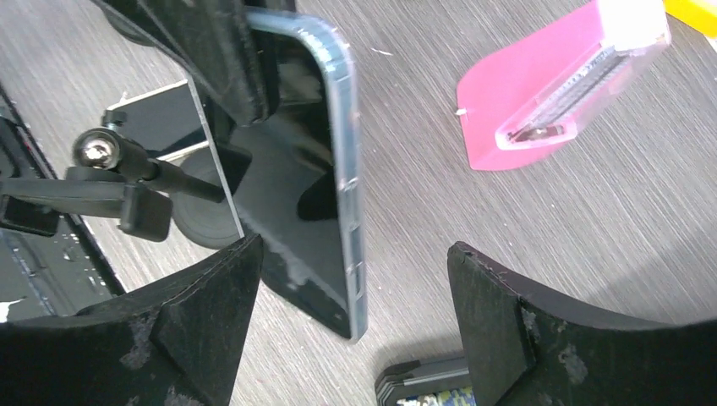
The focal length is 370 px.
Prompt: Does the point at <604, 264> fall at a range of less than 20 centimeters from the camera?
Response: Nope

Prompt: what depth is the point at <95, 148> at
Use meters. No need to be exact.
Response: About 0.19 meters.

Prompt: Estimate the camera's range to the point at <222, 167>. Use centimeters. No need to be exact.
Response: That's 16 centimeters.

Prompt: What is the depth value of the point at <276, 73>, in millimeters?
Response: Estimated at 111 millimeters.

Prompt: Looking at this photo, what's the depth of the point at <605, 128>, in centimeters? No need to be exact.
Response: Looks like 41 centimeters.

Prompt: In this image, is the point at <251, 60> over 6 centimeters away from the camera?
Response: Yep

